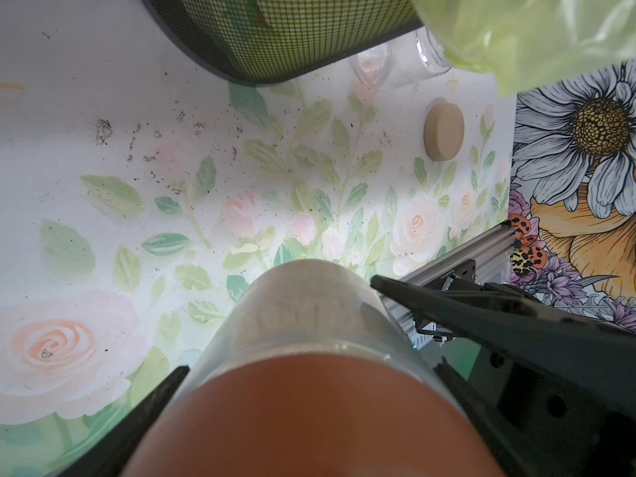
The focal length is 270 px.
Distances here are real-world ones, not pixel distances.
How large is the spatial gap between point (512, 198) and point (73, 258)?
82.8 cm

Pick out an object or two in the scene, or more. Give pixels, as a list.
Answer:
- copper-lidded jar (338, 297)

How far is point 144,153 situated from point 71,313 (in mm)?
131

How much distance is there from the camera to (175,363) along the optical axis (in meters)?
0.262

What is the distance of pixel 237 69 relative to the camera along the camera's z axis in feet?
0.730

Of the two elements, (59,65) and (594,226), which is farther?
(594,226)

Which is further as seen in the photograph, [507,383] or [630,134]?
[630,134]

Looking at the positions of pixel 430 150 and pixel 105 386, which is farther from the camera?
pixel 430 150

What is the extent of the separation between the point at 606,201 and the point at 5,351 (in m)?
0.899

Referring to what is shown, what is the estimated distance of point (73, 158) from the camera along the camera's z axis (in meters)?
0.194

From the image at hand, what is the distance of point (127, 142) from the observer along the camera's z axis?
0.211 meters

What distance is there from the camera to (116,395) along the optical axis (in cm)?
23.9

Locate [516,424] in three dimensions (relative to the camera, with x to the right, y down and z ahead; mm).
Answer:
(83, 73, 115)

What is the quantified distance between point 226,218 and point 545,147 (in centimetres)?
70.6

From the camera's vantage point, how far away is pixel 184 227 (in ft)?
0.804

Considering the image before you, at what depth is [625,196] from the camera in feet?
1.718

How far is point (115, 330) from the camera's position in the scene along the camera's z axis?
0.751ft

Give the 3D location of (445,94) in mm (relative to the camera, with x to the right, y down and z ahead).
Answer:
(207, -218, 428)
